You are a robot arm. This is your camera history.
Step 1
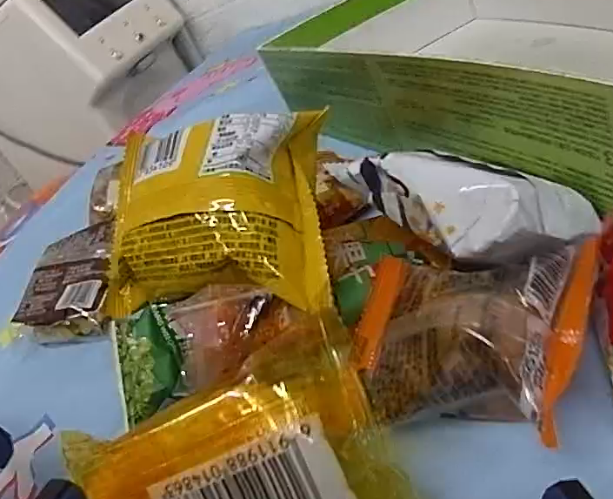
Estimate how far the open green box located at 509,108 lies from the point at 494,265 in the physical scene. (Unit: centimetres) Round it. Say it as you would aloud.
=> eight centimetres
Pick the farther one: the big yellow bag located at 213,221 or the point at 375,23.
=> the point at 375,23
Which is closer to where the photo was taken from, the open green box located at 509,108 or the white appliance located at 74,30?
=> the open green box
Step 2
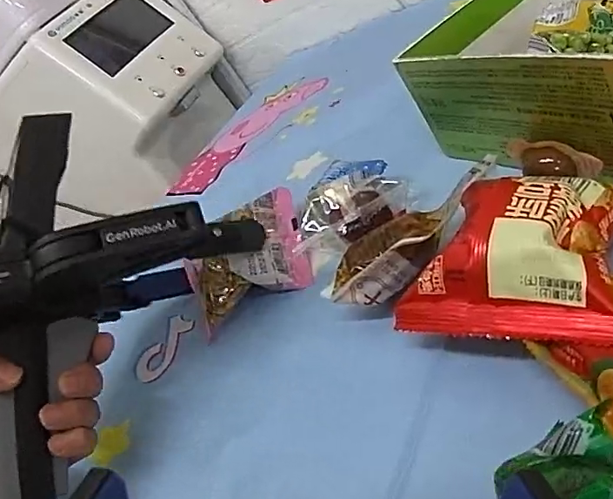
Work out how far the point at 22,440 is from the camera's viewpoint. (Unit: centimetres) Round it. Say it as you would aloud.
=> twenty-one centimetres
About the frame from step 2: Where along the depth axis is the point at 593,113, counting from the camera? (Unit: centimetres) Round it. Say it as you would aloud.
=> twenty centimetres
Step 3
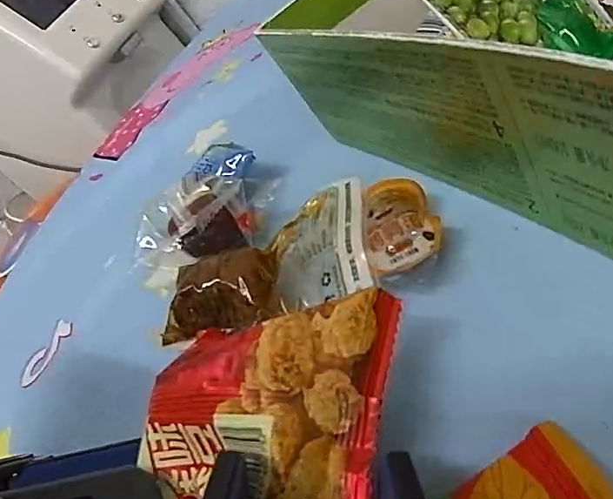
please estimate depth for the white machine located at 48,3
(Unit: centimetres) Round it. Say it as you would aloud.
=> sixty centimetres
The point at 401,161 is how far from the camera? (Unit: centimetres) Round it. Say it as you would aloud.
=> twenty-two centimetres
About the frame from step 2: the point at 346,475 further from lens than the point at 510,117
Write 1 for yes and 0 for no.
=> 0
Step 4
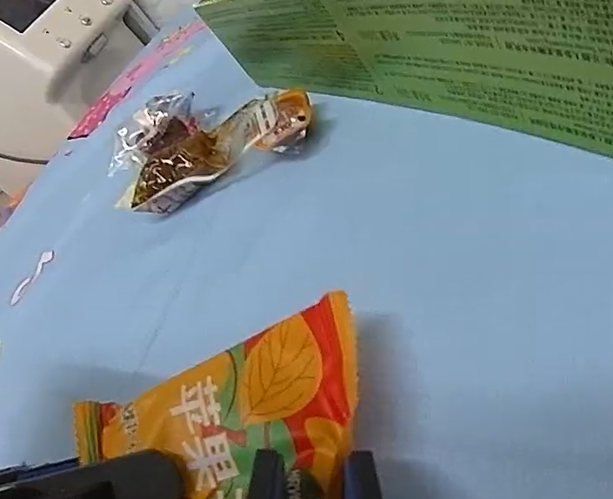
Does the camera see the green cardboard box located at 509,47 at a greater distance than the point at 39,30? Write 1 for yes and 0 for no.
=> 0
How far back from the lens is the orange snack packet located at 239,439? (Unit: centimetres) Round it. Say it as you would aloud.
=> thirteen centimetres
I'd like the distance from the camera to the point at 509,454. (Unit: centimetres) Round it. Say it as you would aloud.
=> eleven centimetres
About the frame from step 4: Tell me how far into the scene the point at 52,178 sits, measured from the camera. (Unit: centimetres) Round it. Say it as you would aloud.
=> fifty-three centimetres
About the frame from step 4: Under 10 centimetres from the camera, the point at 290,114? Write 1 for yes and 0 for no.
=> 0
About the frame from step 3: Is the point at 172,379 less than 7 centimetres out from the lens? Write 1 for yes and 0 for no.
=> 0
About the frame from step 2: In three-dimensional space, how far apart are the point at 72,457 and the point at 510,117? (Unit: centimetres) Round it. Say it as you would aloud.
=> twenty-seven centimetres
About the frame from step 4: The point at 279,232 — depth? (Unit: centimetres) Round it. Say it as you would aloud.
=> twenty-two centimetres
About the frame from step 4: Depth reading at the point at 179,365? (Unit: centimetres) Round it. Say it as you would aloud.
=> twenty centimetres
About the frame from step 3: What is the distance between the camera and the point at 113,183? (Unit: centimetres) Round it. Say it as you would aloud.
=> forty-four centimetres
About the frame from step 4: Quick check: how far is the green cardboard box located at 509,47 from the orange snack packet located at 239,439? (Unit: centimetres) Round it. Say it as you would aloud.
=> fourteen centimetres
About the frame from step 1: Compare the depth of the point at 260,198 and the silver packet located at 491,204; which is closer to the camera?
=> the silver packet located at 491,204
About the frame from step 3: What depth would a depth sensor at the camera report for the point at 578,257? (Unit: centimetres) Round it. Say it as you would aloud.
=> fifteen centimetres
